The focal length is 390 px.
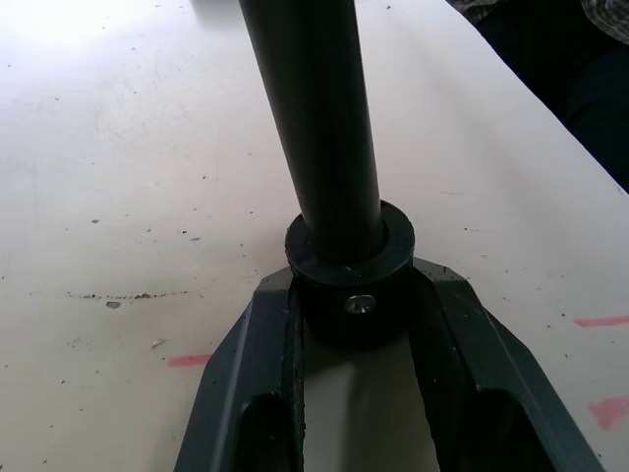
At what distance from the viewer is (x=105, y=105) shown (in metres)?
0.185

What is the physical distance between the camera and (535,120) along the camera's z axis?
15.6 centimetres

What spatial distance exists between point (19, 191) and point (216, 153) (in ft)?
0.251

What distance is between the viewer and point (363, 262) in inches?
3.09

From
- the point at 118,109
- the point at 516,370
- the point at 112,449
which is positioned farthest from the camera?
the point at 118,109

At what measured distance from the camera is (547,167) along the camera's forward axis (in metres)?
0.136

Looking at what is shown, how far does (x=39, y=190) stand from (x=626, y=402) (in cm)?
19.2

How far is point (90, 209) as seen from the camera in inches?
5.33

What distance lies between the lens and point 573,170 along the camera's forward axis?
0.134m

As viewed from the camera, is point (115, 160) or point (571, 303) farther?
point (115, 160)

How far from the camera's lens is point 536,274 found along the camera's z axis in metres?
0.107

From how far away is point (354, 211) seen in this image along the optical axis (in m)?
0.073

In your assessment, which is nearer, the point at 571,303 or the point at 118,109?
the point at 571,303

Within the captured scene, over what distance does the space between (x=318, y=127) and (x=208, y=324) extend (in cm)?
6.3

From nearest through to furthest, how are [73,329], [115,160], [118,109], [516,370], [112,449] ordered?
[516,370] < [112,449] < [73,329] < [115,160] < [118,109]

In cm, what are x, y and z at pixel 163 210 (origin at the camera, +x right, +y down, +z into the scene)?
(-5.3, -0.9, 13.2)

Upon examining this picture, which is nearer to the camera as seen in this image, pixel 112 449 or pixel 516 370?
pixel 516 370

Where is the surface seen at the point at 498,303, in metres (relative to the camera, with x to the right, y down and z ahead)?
(0.048, 0.018, 0.100)

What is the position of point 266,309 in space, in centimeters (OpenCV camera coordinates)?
(-0.9, 1.4, 7.3)

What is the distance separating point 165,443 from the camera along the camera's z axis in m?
0.082

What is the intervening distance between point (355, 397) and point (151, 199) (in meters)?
0.098

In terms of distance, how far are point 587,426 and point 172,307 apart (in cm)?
10.3

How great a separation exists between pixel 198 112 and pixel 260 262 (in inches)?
3.84
